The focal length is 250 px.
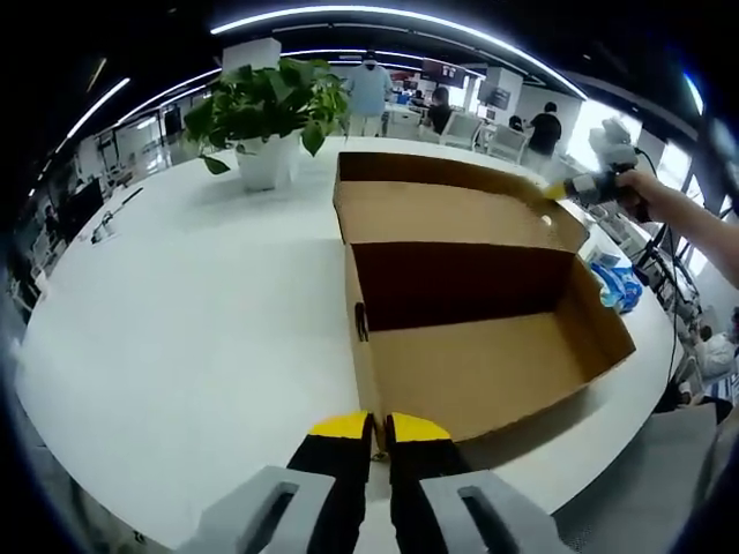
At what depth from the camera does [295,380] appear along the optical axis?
0.668 ft

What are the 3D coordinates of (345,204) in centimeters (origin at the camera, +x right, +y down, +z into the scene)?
(-3.9, -10.6, 25.2)

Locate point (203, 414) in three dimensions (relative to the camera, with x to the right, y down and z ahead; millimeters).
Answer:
(-165, 106, 163)

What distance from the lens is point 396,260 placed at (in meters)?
0.199

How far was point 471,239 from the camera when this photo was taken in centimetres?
23.7

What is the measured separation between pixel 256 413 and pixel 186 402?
0.270ft

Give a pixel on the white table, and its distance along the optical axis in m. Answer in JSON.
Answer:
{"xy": [196, 312], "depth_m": 0.233}

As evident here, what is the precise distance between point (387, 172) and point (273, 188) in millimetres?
299

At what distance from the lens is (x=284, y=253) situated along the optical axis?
0.312 meters

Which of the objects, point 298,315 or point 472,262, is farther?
point 298,315

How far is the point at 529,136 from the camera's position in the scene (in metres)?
2.176

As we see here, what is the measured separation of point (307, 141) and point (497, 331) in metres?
0.406

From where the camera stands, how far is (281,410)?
18.4cm

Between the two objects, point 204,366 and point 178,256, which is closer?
point 204,366

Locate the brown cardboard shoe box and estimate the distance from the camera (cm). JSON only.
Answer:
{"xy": [485, 369], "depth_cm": 21.9}

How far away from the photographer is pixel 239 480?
0.441ft

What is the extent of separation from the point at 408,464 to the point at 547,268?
0.278 m

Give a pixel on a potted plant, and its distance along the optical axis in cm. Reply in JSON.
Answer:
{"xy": [268, 115], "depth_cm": 28.8}

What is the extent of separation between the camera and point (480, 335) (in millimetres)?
247

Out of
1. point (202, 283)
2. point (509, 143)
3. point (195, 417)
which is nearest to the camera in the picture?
point (195, 417)
